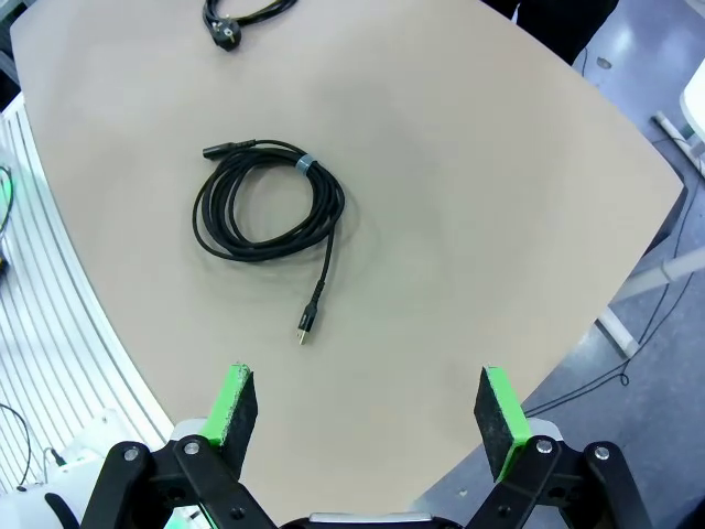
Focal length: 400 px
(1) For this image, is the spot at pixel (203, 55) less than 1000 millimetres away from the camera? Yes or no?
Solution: yes
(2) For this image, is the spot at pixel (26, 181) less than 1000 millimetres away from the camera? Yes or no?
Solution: yes
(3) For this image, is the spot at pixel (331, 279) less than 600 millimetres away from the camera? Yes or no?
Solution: yes
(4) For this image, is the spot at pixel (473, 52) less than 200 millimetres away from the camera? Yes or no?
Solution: no
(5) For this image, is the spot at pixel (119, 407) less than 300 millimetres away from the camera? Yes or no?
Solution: no
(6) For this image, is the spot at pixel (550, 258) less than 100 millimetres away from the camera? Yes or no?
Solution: no
